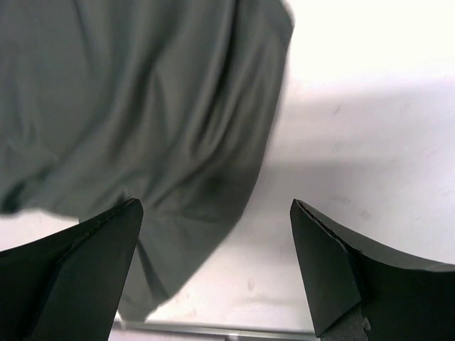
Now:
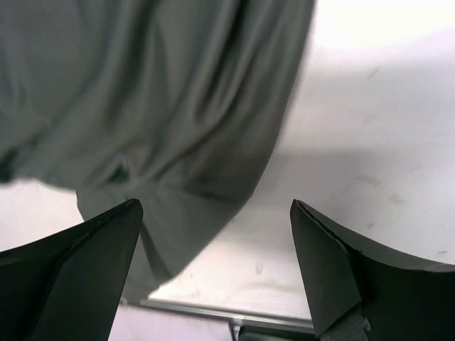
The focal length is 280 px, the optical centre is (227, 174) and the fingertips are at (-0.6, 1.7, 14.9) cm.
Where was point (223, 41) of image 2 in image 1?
[214, 88]
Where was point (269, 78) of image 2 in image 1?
[252, 117]
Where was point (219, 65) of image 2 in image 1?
[210, 107]
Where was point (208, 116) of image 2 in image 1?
[202, 149]
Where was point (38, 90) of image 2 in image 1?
[48, 129]
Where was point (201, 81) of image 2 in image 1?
[196, 120]
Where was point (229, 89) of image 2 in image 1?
[220, 127]
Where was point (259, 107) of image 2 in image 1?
[245, 141]
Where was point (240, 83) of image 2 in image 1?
[228, 121]
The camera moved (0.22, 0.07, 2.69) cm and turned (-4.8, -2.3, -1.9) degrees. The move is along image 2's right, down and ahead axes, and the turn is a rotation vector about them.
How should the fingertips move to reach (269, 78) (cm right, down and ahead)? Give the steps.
Match in image 1: (252, 117)
Lens distortion: small
Without the rotation = (252, 117) rotated by (4.8, 2.3, 1.9) degrees = (266, 93)
Parallax in y = 93 - 78 = 15 px
Pixels from centre = 93 - 174 = -81 px
Depth = (focal length * move down - pixels from centre * move ahead) / parallax = (280 * 0.07 - (-81) * 2.69) / 15 = (19.6 - (-217.89)) / 15 = 237.49 / 15 = 15.8 cm
Right of the camera = (x - centre x) * depth / focal length = (269 - 227) * 15.8 / 280 = 2.4 cm
Down from the camera = (y - centre y) * depth / focal length = (78 - 174) * 15.8 / 280 = -5.4 cm
Offset = (right, down, depth) - fingertips = (2.4, -5.4, 15.8) - (-0.6, 1.7, 14.9) = (3.0, -7.1, 0.9) cm
Between the fingers? no
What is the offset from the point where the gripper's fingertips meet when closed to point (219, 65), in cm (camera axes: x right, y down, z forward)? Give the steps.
Match in image 1: (210, 107)
Lens distortion: small
Without the rotation = (210, 107) rotated by (4.8, 2.3, 1.9) degrees = (224, 81)
Parallax in y = 81 - 65 = 16 px
Pixels from centre = 81 - 174 = -93 px
Depth = (focal length * move down - pixels from centre * move ahead) / parallax = (280 * 0.07 - (-93) * 2.69) / 16 = (19.6 - (-250.17)) / 16 = 269.77 / 16 = 16.9 cm
Right of the camera = (x - centre x) * depth / focal length = (219 - 227) * 16.9 / 280 = -0.5 cm
Down from the camera = (y - centre y) * depth / focal length = (65 - 174) * 16.9 / 280 = -6.6 cm
Offset = (right, down, depth) - fingertips = (-0.5, -6.6, 16.9) - (-0.6, 1.7, 14.9) = (0.1, -8.3, 2.0) cm
Between the fingers? no
